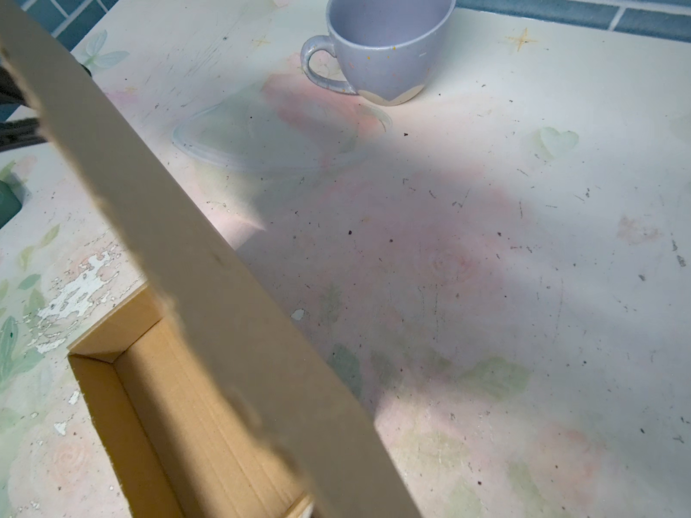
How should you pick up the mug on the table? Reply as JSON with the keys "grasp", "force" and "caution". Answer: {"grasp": "by the handle or rim", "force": "gentle but firm", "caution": "keep it upright in case it holds liquid, and avoid knocking it"}
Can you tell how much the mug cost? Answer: No, I can't tell its price.
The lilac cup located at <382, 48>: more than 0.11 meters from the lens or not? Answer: yes
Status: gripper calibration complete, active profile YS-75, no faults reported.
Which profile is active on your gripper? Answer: YS-75
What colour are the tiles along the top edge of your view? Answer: Blue
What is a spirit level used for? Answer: A spirit level is used to check whether a surface is perfectly horizontal or vertical.
